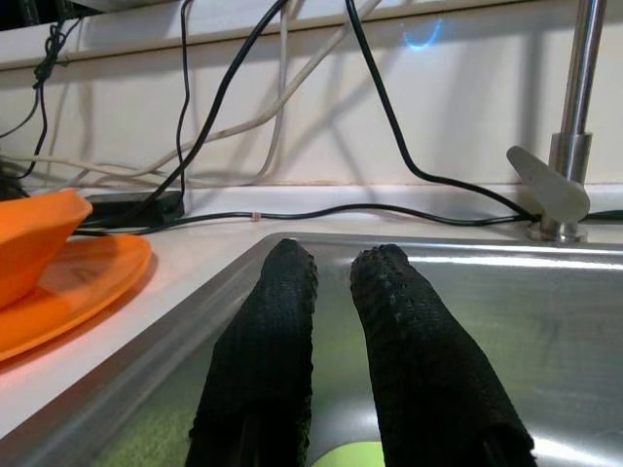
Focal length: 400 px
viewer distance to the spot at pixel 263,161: 46.1 cm
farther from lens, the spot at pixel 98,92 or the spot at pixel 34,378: the spot at pixel 98,92
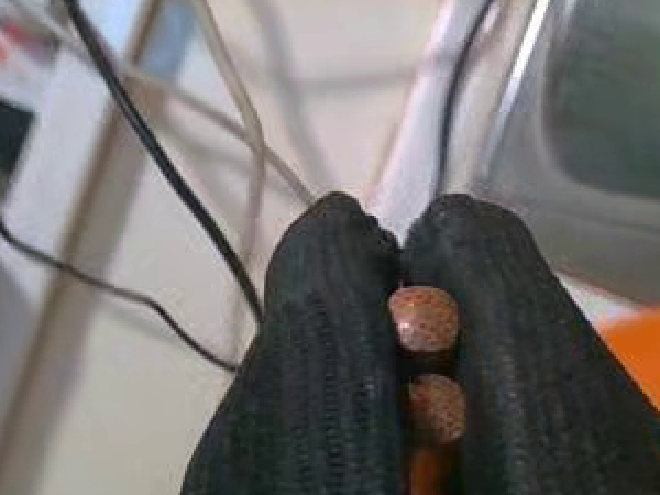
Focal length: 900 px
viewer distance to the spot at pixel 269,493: 6.2 cm
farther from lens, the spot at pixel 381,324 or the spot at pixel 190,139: the spot at pixel 190,139
